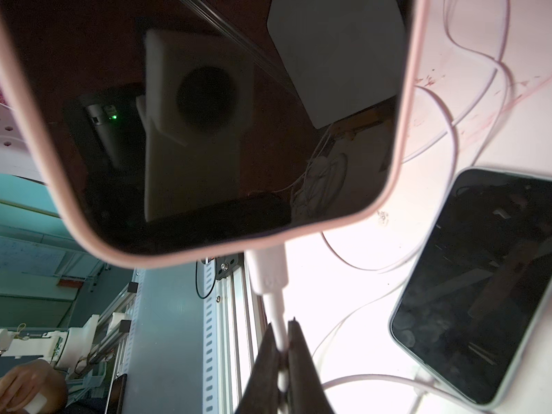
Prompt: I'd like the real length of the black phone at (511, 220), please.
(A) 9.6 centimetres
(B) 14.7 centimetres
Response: B

